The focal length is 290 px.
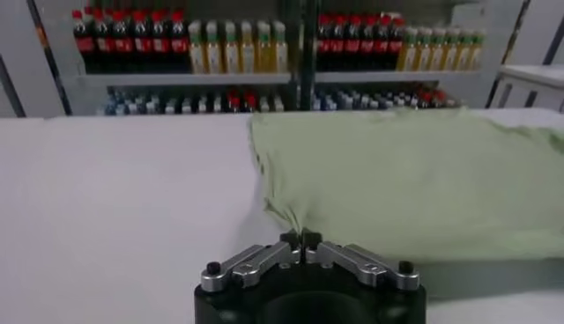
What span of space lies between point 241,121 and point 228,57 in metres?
0.764

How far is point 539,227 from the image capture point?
325 mm

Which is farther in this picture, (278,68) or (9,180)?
(278,68)

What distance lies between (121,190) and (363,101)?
4.151ft

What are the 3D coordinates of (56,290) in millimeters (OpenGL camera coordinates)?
(-200, -110, -255)

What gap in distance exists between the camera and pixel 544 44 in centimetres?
215.6

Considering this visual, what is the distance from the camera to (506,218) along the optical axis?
13.55 inches

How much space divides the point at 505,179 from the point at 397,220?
0.224 m

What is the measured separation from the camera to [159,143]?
19.97 inches

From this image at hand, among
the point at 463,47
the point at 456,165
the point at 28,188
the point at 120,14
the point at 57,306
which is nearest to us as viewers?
the point at 57,306

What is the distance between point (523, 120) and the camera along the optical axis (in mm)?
681

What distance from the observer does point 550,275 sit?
292mm

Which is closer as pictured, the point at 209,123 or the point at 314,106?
the point at 209,123

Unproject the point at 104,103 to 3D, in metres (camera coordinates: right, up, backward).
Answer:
(-0.823, 0.293, -1.336)

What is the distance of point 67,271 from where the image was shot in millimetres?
273

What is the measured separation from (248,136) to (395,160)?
260 millimetres

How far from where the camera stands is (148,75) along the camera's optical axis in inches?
47.30
